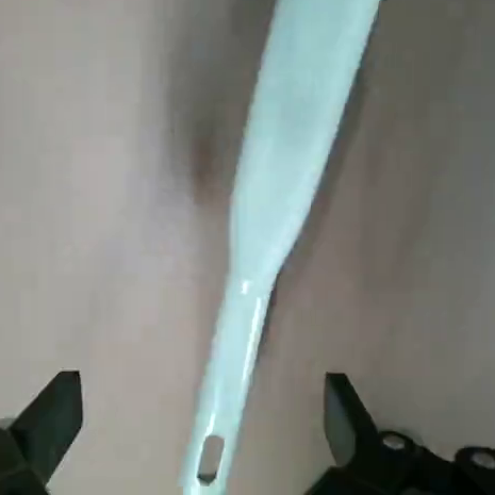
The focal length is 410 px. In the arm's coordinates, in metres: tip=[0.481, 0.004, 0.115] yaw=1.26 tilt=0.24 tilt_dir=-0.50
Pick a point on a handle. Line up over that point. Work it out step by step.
Handle: at (248, 303)
Where the gripper would land: (219, 296)
Error right in the image ~ 0.016 m
Error up in the image ~ 0.000 m
Image right, in the arm's axes = (cos(yaw), sin(yaw)) = (cos(1.26), sin(1.26)) = (0.306, 0.952)
Image up, in the arm's axes = (-sin(yaw), cos(yaw)) = (-0.952, 0.306)
Move = error right * image right + error up * image up = 0.016 * (0.306, 0.952) + 0.000 * (-0.952, 0.306) = (0.005, 0.015) m
Target = tip + move = (0.481, 0.004) + (0.005, 0.015) = (0.486, 0.019) m
Distance to move = sqrt(0.005**2 + 0.015**2) = 0.016 m
Already lined up (within 0.02 m)? 0.016 < 0.02, so yes
